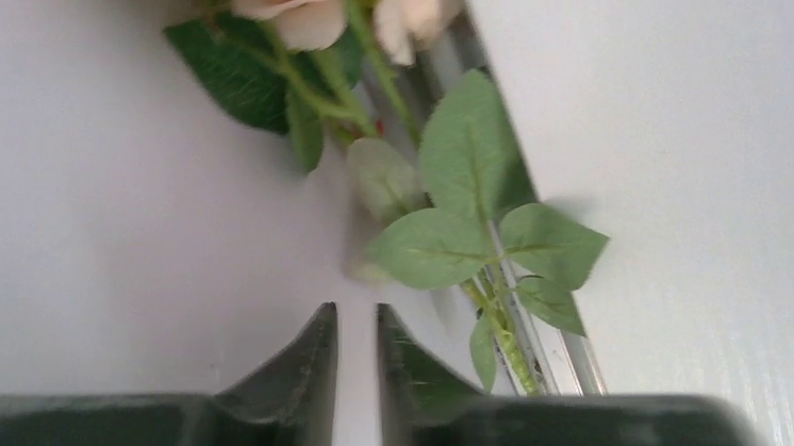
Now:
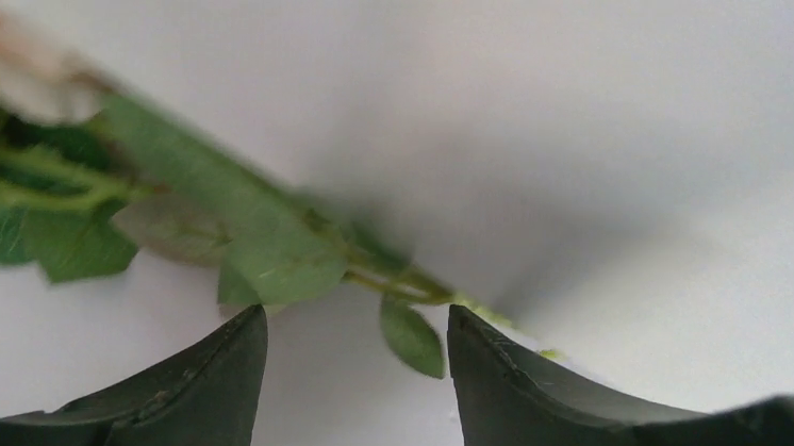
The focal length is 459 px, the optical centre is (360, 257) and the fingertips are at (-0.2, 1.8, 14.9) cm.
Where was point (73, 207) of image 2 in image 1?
[318, 106]
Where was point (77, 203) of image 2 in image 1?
[323, 106]
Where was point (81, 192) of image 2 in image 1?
[333, 100]
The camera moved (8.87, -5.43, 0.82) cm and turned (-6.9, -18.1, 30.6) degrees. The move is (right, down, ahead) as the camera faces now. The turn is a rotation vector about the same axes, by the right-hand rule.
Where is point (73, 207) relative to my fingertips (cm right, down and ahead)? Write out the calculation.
In image 1: (318, 106)
Lens distortion: small
Corrected for the turn = (318, 106) rotated by (6.9, 18.1, -30.6) degrees = (369, 52)
Parallax in x = 369 - 73 = 296 px
Pixels from centre = 369 - 360 = 9 px
Depth = (focal length * move right - pixels from centre * move ahead) / parallax = (459 * 8.87 - 9 * 0.82) / 296 = (4071.33 - 7.38) / 296 = 4063.95 / 296 = 13.7 cm
Right of the camera = (x - centre x) * depth / focal length = (73 - 360) * 13.7 / 459 = -8.6 cm
Down from the camera = (y - centre y) * depth / focal length = (207 - 257) * 13.7 / 459 = -1.5 cm
Offset = (right, down, depth) - fingertips = (-8.6, -1.5, 13.7) - (-0.2, 1.8, 14.9) = (-8.4, -3.3, -1.2) cm
Between the fingers? no
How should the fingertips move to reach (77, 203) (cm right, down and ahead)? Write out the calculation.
In image 1: (323, 106)
Lens distortion: small
Corrected for the turn = (323, 106) rotated by (6.9, 18.1, -30.6) degrees = (374, 48)
Parallax in x = 374 - 77 = 297 px
Pixels from centre = 374 - 360 = 14 px
Depth = (focal length * move right - pixels from centre * move ahead) / parallax = (459 * 8.87 - 14 * 0.82) / 297 = (4071.33 - 11.48) / 297 = 4059.85 / 297 = 13.7 cm
Right of the camera: about -8.6 cm
Down from the camera: about -1.6 cm
Offset = (right, down, depth) - fingertips = (-8.6, -1.6, 13.7) - (-0.2, 1.8, 14.9) = (-8.4, -3.4, -1.2) cm
Between the fingers? no
